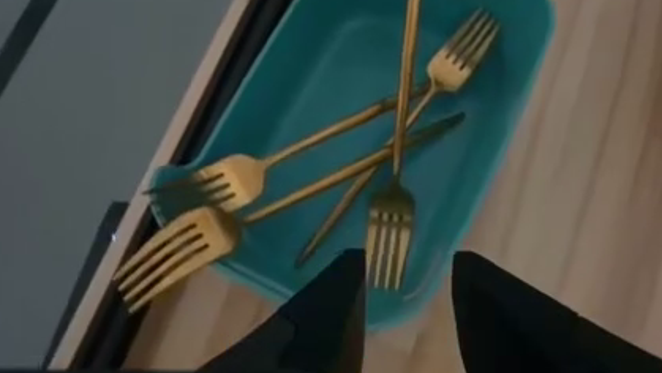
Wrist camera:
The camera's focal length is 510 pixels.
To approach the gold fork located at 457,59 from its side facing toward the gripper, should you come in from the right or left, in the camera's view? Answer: left
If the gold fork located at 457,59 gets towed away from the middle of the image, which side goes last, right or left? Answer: left
